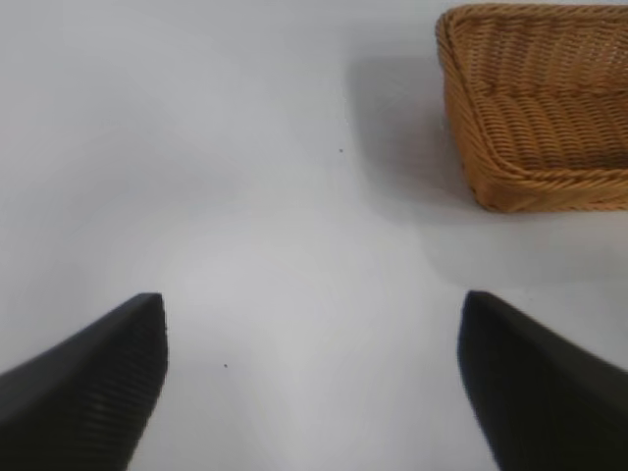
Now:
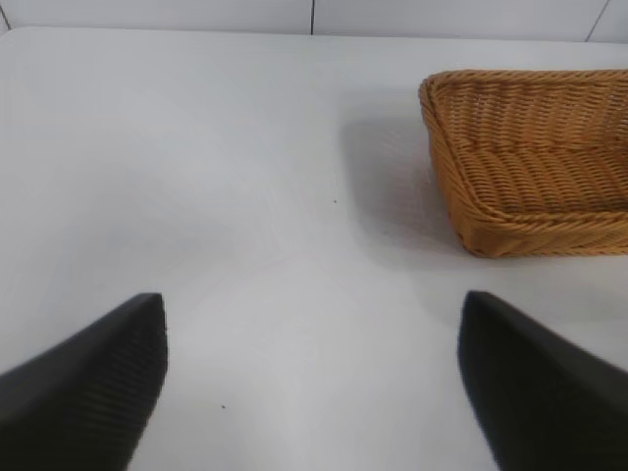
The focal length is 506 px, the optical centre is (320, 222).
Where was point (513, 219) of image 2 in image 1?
[533, 176]
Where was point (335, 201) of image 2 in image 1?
[341, 150]
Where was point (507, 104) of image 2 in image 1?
[531, 43]
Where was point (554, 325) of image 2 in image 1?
[567, 284]
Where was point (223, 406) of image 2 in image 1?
[225, 366]
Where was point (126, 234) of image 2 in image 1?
[120, 183]
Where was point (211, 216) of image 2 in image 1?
[210, 165]
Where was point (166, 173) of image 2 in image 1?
[161, 117]
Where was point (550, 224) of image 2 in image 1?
[572, 181]
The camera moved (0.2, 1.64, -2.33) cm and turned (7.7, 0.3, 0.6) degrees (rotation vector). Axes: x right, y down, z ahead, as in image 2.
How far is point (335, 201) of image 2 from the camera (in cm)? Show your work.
In image 1: (341, 150)
Lens distortion: small
Without the rotation = (341, 150) rotated by (-7.7, -0.3, -0.6) degrees = (338, 218)
Disparity in y = 218 - 201 = 17 px
Pixels from centre = 218 - 222 = -4 px
Depth = (focal length · move down - pixels from centre · move ahead) / disparity = (506 · 1.64 - (-4) · (-2.33)) / 17 = (829.84 - 9.32) / 17 = 820.52 / 17 = 48.3 cm
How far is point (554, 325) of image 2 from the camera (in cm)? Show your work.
In image 1: (567, 284)
Lens distortion: small
Without the rotation = (567, 284) rotated by (-7.7, -0.3, -0.6) degrees = (571, 352)
Disparity in y = 352 - 325 = 27 px
Pixels from centre = 352 - 222 = 130 px
Depth = (focal length · move down - pixels from centre · move ahead) / disparity = (506 · 1.64 - 130 · (-2.33)) / 27 = (829.84 - (-302.9)) / 27 = 1132.74 / 27 = 42.0 cm
